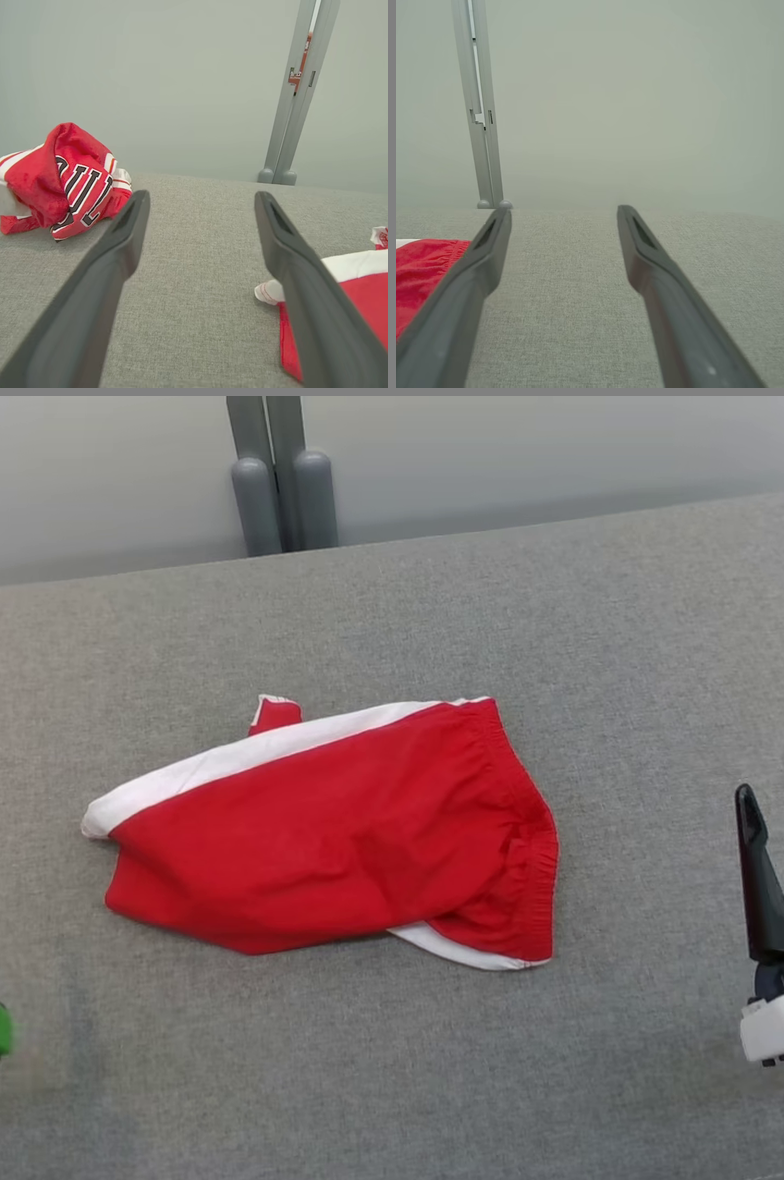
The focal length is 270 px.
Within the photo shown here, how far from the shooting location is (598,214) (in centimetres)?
46.1

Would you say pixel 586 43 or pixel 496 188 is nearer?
pixel 586 43

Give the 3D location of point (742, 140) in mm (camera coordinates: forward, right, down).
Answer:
(740, 391, -139)

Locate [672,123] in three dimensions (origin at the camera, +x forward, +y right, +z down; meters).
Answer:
(0.712, 0.209, -0.179)

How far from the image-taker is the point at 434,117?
2.187 feet

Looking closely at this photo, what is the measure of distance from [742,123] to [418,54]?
831 millimetres

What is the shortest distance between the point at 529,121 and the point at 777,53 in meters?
0.608

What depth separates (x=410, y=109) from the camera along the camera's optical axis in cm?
65.2

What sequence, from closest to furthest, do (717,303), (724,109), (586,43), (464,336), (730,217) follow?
1. (464,336)
2. (717,303)
3. (730,217)
4. (586,43)
5. (724,109)

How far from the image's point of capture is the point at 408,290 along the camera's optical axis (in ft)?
0.702

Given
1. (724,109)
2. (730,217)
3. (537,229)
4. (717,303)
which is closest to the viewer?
(717,303)

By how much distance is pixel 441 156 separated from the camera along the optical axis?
71.0 cm

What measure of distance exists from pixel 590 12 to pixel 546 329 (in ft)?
2.117

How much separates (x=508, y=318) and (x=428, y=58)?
0.667 meters

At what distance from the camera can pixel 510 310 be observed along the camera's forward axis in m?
0.258

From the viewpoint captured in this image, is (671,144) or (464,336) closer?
(464,336)

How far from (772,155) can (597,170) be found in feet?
1.505

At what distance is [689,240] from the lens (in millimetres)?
403

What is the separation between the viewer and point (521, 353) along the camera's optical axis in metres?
0.221

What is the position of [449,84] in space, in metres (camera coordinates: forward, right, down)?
(0.636, -0.358, -0.282)

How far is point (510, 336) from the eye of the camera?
23.3 cm

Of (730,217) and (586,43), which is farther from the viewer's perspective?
(586,43)

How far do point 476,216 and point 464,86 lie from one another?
0.396 m
